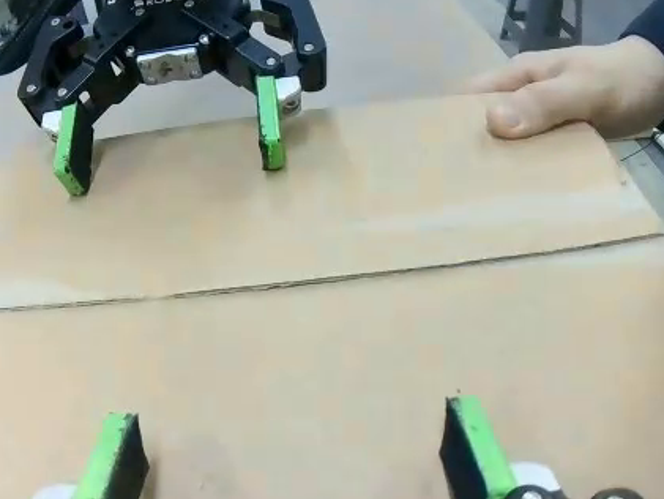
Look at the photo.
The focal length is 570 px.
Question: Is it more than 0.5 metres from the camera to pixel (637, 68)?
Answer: No

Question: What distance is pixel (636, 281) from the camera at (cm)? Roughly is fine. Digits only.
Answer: 18

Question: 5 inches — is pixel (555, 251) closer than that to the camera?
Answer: No

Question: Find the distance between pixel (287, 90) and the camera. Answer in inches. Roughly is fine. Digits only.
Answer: 10

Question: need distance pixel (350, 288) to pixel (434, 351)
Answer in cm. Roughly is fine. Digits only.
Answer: 4

